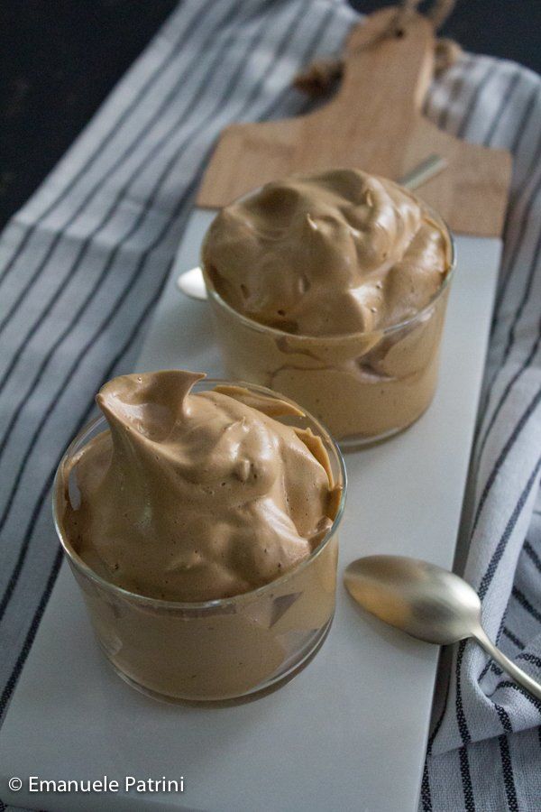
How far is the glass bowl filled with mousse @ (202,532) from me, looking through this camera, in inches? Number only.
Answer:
16.7
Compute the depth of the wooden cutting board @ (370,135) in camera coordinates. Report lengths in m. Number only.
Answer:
0.671
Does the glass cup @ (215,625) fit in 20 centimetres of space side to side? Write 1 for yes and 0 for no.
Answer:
1
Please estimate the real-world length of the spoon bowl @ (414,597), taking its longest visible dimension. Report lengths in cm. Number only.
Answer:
4.2
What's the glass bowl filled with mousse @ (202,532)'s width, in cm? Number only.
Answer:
7.7
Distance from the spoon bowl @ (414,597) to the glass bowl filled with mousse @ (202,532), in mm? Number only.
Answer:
77
